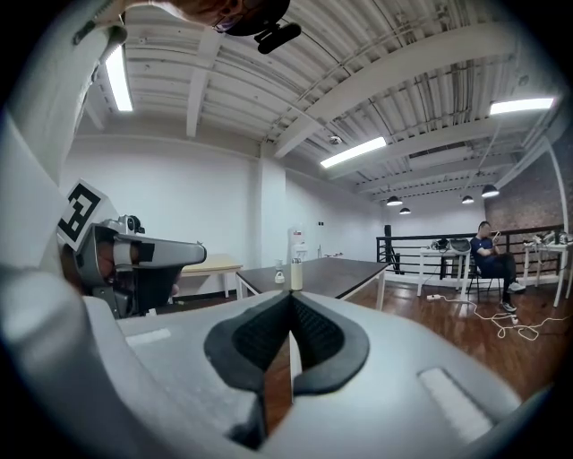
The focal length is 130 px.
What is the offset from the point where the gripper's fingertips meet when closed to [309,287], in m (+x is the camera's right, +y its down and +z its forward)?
(0.121, 0.302, 0.641)

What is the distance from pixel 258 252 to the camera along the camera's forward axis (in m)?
2.31

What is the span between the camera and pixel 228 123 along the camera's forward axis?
1835mm

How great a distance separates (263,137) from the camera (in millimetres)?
2298

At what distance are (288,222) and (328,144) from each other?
1856 mm

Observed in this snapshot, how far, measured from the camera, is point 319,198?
345.1 centimetres

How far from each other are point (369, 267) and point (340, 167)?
9.597 feet

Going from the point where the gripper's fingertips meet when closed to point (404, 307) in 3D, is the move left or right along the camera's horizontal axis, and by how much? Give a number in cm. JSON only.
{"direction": "right", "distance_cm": 160.9}

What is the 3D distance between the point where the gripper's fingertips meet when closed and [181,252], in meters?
0.11

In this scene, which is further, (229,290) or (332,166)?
(332,166)

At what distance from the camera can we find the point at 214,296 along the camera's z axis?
1899 millimetres

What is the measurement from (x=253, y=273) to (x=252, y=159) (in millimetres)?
2201

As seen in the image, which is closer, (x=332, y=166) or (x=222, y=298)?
(x=222, y=298)

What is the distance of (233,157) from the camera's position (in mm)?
2163

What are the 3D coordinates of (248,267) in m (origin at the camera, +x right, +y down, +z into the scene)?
(-0.734, 0.725, 2.284)

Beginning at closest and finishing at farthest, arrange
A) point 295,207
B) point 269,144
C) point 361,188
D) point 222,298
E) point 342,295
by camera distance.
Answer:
1. point 342,295
2. point 222,298
3. point 269,144
4. point 295,207
5. point 361,188

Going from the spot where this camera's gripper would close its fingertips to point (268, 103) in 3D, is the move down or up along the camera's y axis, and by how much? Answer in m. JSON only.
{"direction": "up", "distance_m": 1.830}

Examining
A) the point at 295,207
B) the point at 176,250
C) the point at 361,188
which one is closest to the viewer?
the point at 176,250

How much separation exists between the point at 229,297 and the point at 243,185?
1.94 meters

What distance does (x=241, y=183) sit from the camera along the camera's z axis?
89.10 inches

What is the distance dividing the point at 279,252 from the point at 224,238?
99.2 cm

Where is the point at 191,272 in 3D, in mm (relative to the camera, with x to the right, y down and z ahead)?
(-874, 402, 1010)

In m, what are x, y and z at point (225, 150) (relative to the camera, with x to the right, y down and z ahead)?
(-1.108, -1.312, 2.008)

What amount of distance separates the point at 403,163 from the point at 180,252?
452.4cm

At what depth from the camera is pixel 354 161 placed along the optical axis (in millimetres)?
2889

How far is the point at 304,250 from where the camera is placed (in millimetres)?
2636
